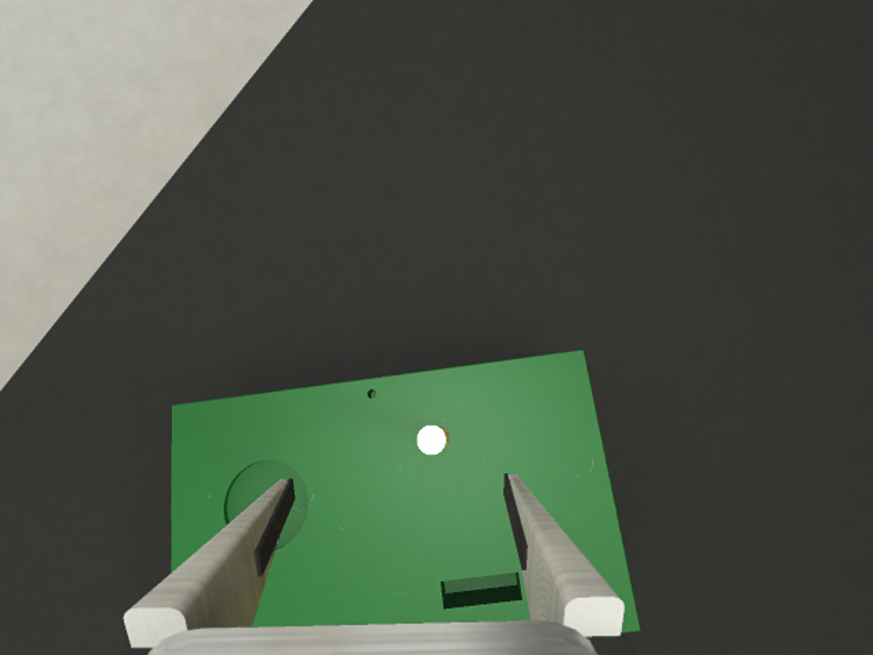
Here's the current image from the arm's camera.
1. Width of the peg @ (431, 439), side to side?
1.0cm
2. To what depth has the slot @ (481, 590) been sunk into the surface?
1.8cm
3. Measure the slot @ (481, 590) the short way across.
1.0cm
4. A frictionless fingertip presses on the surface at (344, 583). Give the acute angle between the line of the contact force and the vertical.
0 deg
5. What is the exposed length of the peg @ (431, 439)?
4.3cm
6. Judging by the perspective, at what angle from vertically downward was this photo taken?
13 deg
